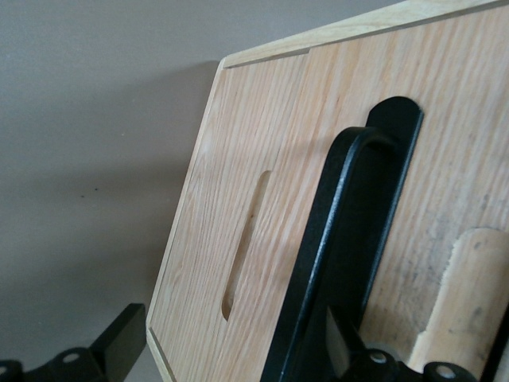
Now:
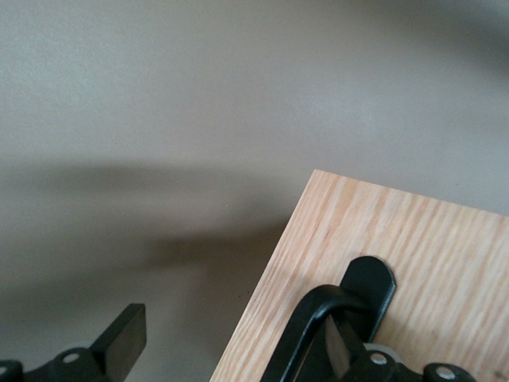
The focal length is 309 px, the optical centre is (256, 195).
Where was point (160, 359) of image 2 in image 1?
out of view
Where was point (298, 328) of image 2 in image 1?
moved
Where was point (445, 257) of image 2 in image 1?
moved
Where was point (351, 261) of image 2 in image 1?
moved
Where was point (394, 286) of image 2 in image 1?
moved
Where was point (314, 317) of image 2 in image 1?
moved
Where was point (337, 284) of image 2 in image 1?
moved
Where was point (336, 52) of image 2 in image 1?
out of view
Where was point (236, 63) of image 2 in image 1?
out of view
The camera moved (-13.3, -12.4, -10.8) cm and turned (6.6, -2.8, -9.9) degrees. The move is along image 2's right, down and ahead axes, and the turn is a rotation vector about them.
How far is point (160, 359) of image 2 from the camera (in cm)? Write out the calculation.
Same point in image 1: out of view, so can't triangulate
Depth ~ 38.4 cm
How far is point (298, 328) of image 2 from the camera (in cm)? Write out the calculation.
Same point in image 1: it moved, so can't triangulate
Depth ~ 14.6 cm
